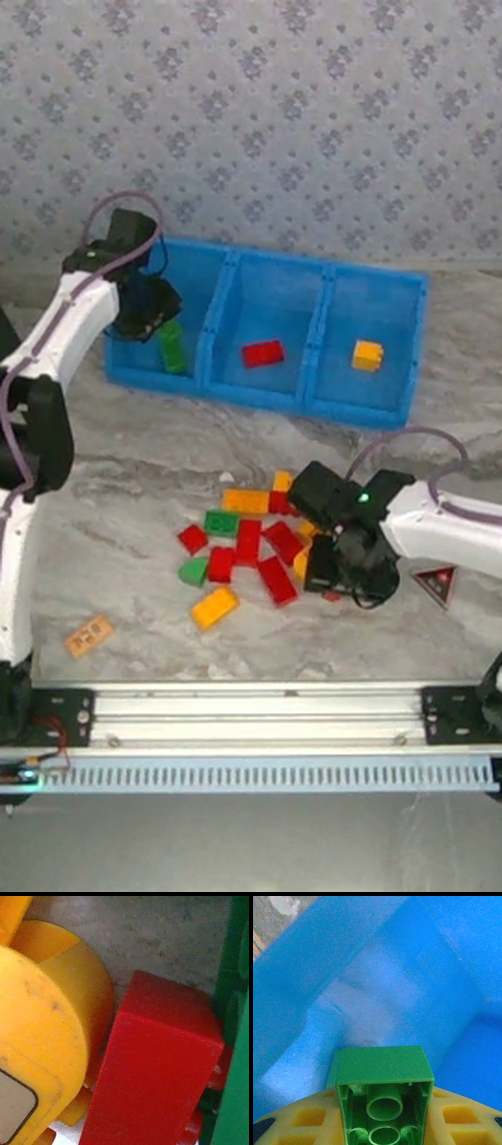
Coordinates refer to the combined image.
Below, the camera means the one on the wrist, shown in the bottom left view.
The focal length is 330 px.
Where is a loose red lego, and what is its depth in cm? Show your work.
Location: (145, 1105)
Edge pixels: (92, 1101), (184, 1129)
Size in pixels = √((184 − 92)² + (1129 − 1101)²) = 96 px
Real size ≈ 1.9 cm
Distance = focal length × real size ÷ size in pixels = 330 × 1.9 ÷ 96 = 6.5 cm
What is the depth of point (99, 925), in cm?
7.8
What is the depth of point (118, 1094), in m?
0.062
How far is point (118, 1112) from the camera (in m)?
0.064
